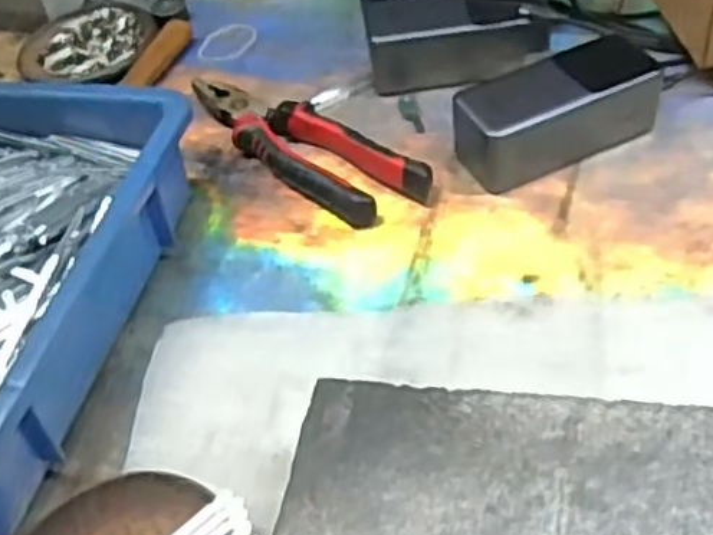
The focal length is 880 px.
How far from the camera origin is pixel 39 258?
52.3 centimetres

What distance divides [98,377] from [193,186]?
0.493 ft

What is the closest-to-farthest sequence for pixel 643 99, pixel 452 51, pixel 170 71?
1. pixel 643 99
2. pixel 452 51
3. pixel 170 71

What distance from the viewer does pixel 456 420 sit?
0.39 metres

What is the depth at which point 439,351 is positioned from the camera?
19.01 inches

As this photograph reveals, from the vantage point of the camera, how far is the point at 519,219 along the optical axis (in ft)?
1.77

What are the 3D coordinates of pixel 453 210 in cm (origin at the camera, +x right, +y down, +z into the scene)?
(6.1, -3.7, 55.0)

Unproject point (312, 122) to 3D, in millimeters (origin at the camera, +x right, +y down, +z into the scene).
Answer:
(-30, -102, 605)

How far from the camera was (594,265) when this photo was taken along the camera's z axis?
0.51m

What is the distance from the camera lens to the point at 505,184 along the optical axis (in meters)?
0.55

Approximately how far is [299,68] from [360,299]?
258 millimetres

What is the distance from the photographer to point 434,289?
1.676ft

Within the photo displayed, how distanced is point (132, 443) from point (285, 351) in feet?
0.30

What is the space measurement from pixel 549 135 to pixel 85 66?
0.38 m

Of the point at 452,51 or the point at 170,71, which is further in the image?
the point at 170,71

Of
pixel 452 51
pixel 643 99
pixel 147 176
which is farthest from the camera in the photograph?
pixel 452 51

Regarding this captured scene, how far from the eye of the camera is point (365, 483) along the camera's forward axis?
381 millimetres

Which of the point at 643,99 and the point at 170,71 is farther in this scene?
the point at 170,71

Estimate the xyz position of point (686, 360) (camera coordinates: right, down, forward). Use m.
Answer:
(0.172, 0.046, 0.465)

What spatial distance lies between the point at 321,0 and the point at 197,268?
30.6cm

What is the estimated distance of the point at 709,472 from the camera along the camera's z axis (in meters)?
0.36

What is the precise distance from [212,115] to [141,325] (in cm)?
18.8

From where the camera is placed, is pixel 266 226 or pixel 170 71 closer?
pixel 266 226
